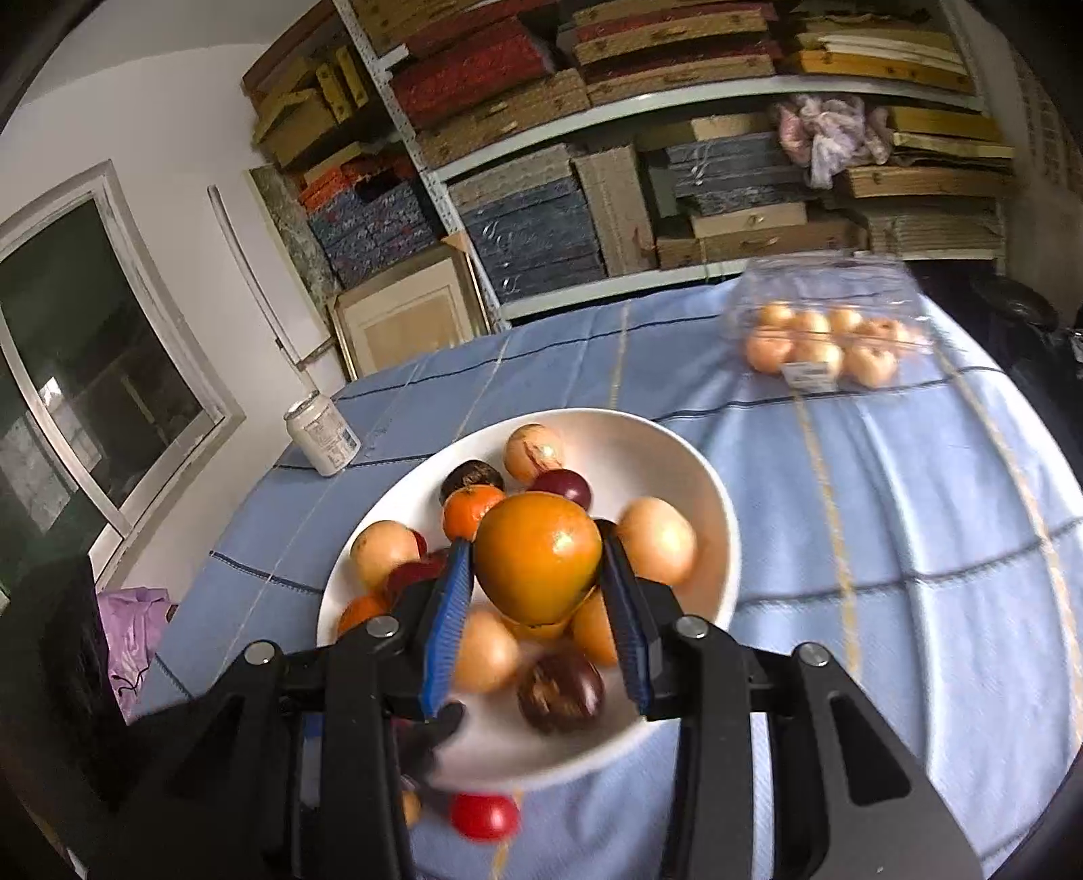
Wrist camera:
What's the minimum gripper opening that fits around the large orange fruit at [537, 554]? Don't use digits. Four centimetres
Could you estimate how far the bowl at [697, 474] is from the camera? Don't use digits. Twenty-two centimetres
